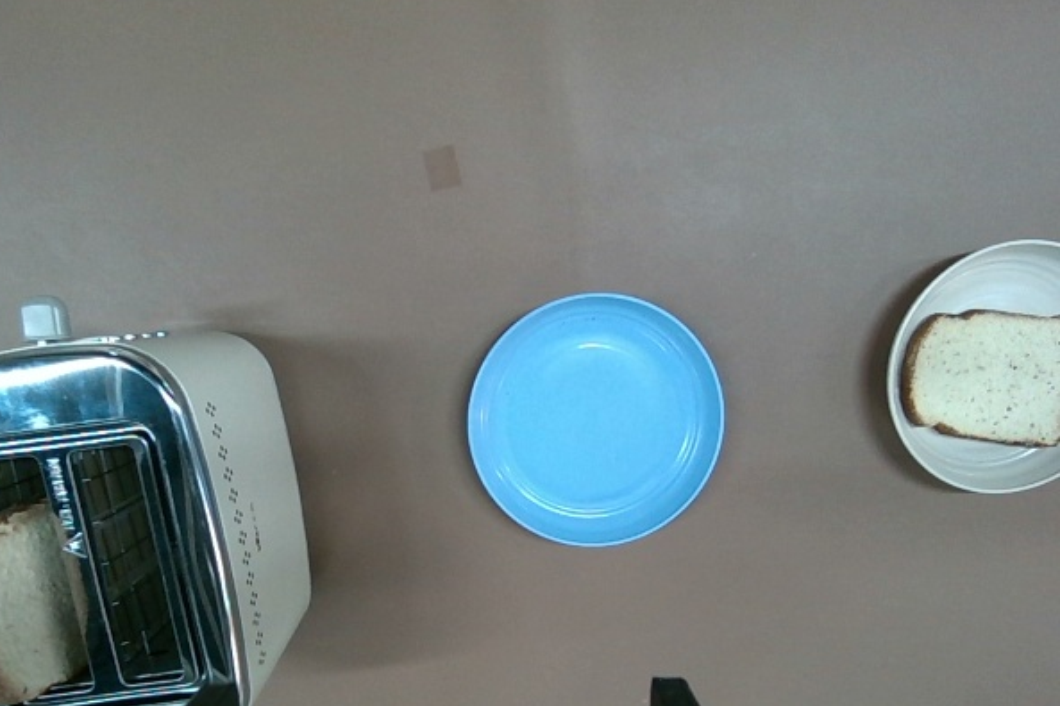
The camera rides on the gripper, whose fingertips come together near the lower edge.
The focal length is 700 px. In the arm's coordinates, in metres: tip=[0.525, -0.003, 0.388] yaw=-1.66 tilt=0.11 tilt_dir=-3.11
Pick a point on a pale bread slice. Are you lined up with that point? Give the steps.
Pale bread slice: pixel (9, 594)
Spot straight below the gripper: (473, 415)
Gap right in the image ~ -0.242 m
Gap up in the image ~ -0.056 m
Image right, in the arm's axes = (cos(yaw), sin(yaw)) = (cos(-1.66), sin(-1.66)) = (-0.089, -0.996)
Image up, in the arm's axes = (-sin(yaw), cos(yaw)) = (0.996, -0.089)
Move = gap right * image right + gap up * image up = -0.242 * (-0.089, -0.996) + (-0.056) * (0.996, -0.089) = (-0.034, 0.246) m
Target = tip + move = (0.525, -0.003) + (-0.034, 0.246) = (0.491, 0.243) m
Distance to move = sqrt((-0.034)**2 + 0.246**2) = 0.248 m
Lined up (within 0.02 m)? 0.248 >= 0.02, so no
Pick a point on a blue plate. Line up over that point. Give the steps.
Blue plate: pixel (597, 413)
Spot straight below the gripper: (473, 415)
Gap right in the image ~ 0.099 m
Gap up in the image ~ -0.003 m
Image right, in the arm's axes = (cos(yaw), sin(yaw)) = (cos(-1.66), sin(-1.66)) = (-0.089, -0.996)
Image up, in the arm's axes = (-sin(yaw), cos(yaw)) = (0.996, -0.089)
Move = gap right * image right + gap up * image up = 0.099 * (-0.089, -0.996) + (-0.003) * (0.996, -0.089) = (-0.012, -0.098) m
Target = tip + move = (0.525, -0.003) + (-0.012, -0.098) = (0.513, -0.101) m
Distance to move = sqrt((-0.012)**2 + (-0.098)**2) = 0.099 m
Lined up to begin with (within 0.02 m)? 0.099 >= 0.02, so no
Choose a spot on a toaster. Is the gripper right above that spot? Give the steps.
Toaster: pixel (152, 440)
Spot straight below the gripper: (473, 415)
Gap right in the image ~ -0.168 m
Gap up in the image ~ 0.020 m, ignoring height (the point only appears below the landing spot because of the viewpoint)
Image right, in the arm's axes = (cos(yaw), sin(yaw)) = (cos(-1.66), sin(-1.66)) = (-0.089, -0.996)
Image up, in the arm's axes = (-sin(yaw), cos(yaw)) = (0.996, -0.089)
Move = gap right * image right + gap up * image up = -0.168 * (-0.089, -0.996) + 0.020 * (0.996, -0.089) = (0.035, 0.166) m
Target = tip + move = (0.525, -0.003) + (0.035, 0.166) = (0.560, 0.163) m
Distance to move = sqrt(0.035**2 + 0.166**2) = 0.170 m
Lined up (within 0.02 m)? 0.170 >= 0.02, so no
